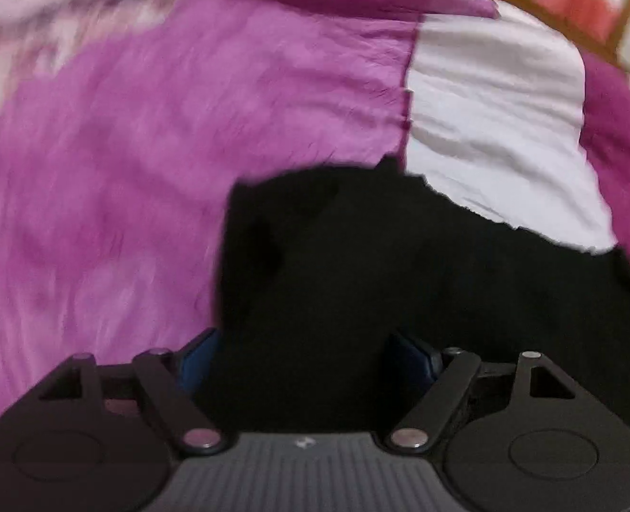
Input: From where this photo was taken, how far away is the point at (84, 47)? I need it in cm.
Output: 31.2
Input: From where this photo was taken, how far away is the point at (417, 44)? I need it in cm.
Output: 48.4
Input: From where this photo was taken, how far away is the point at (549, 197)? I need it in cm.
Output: 32.0
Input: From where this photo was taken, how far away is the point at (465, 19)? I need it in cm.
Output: 47.9
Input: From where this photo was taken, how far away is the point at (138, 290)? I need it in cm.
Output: 15.4
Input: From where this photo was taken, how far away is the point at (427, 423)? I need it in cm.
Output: 6.5
